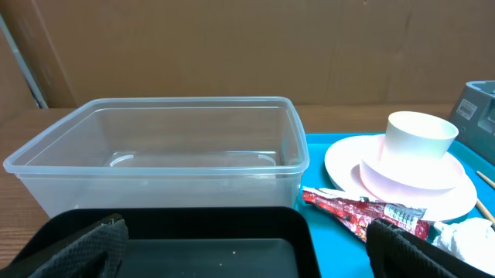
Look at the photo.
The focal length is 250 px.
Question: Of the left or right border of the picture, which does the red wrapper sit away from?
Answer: left

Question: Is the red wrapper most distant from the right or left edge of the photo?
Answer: left

